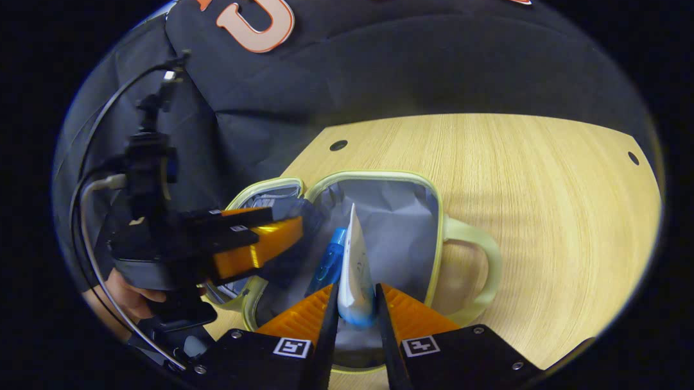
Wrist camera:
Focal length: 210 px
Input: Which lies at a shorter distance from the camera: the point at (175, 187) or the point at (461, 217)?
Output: the point at (461, 217)
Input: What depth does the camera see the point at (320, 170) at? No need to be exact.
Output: 51 cm
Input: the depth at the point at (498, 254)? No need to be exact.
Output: 19 cm
